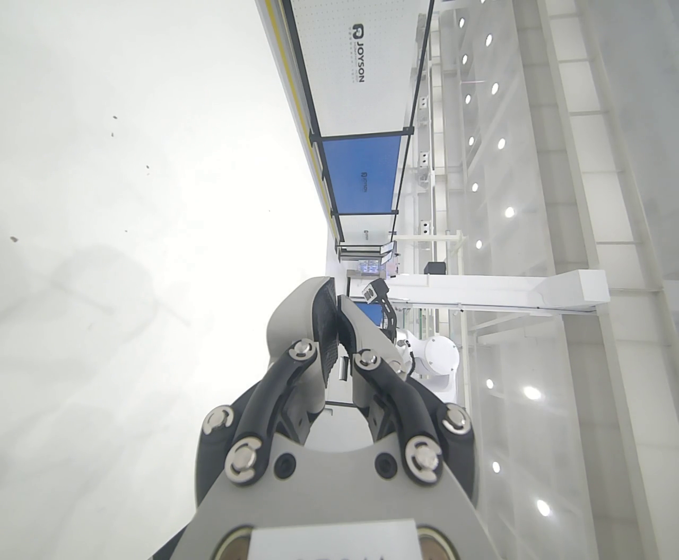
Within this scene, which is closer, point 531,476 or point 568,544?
point 568,544

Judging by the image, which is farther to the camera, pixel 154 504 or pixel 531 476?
pixel 531 476

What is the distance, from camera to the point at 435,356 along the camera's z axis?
0.444m

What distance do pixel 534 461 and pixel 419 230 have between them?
13.295 feet

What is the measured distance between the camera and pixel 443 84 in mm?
4885

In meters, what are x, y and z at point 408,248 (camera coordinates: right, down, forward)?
(1.569, -0.984, 5.054)

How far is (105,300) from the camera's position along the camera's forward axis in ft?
0.480

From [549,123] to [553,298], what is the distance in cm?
242.7

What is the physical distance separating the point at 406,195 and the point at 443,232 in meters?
1.096

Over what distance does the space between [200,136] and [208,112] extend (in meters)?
0.029

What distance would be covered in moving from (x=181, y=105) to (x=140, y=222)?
10.9cm

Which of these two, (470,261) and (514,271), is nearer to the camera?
(514,271)

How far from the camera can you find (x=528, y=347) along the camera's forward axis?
10.751 feet

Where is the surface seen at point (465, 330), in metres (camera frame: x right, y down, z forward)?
(2.556, 0.684, 4.682)

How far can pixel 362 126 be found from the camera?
7.243 feet

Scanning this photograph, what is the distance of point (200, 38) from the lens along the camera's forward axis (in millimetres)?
208

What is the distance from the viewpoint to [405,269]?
198.69 inches

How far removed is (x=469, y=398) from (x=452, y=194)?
4.046 meters

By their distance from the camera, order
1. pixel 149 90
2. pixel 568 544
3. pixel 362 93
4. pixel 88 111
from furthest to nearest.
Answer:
1. pixel 568 544
2. pixel 362 93
3. pixel 149 90
4. pixel 88 111

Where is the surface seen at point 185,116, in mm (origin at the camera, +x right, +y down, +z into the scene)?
(-125, -151, 200)

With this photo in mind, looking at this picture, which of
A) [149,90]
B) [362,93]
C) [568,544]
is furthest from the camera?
[568,544]

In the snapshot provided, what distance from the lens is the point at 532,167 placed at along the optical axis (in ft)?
10.888

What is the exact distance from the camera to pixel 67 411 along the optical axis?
0.126m
